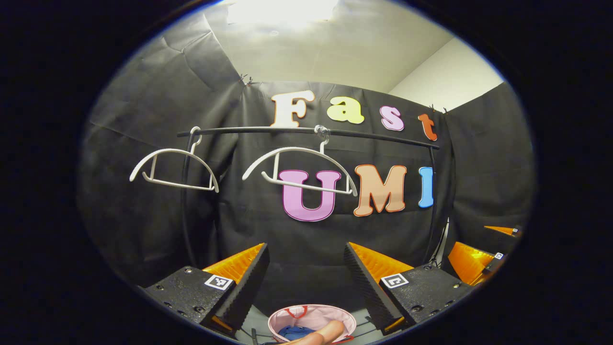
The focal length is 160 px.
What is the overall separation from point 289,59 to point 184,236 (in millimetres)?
2151

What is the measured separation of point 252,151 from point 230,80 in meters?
0.538

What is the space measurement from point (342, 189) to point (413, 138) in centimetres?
63.2

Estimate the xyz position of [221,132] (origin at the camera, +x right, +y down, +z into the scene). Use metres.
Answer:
(-0.230, -0.131, 0.355)

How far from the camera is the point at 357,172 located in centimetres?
73.2

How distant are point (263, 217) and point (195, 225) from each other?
34.8cm

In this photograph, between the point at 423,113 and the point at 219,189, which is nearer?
the point at 219,189

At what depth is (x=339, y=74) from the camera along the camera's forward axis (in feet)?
5.368

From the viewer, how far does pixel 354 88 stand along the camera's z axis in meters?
0.885

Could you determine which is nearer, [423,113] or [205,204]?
[205,204]

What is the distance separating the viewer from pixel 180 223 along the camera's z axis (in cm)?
37.9

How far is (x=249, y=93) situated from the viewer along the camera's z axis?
2.866ft

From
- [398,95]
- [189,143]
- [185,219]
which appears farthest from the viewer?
[398,95]

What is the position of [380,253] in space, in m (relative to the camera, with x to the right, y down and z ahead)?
(0.416, 0.497, 0.674)

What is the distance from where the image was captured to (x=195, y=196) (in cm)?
49.2

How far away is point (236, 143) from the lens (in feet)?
2.526

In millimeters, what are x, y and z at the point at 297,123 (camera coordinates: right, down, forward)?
(-51, -324, 809)

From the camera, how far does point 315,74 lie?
1681 mm

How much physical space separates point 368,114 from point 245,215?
974 mm

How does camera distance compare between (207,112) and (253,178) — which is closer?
(207,112)

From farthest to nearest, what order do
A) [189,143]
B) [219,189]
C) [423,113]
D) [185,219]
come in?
[423,113] > [219,189] > [189,143] > [185,219]

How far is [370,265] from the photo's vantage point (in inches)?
3.98

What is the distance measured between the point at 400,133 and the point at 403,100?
392mm
